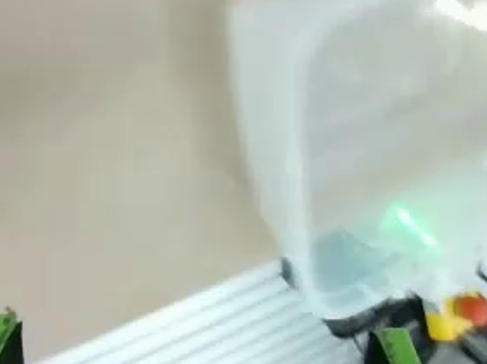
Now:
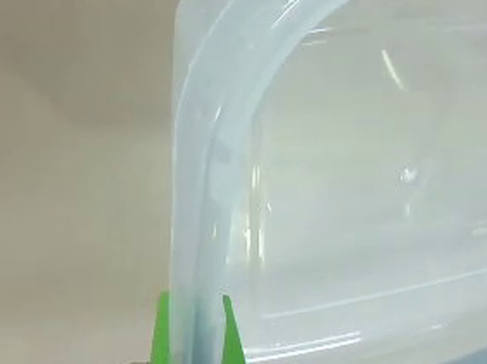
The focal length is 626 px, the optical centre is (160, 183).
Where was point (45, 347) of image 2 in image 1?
out of view
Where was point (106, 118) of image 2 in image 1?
out of view
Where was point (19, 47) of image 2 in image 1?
out of view
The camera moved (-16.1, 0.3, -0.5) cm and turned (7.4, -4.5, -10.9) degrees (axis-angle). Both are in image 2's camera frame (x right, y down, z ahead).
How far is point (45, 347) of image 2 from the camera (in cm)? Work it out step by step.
In image 1: out of view, so can't triangulate
Estimated depth ~ 35.4 cm
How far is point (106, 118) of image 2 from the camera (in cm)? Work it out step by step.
In image 1: out of view, so can't triangulate
Estimated depth ~ 30.5 cm
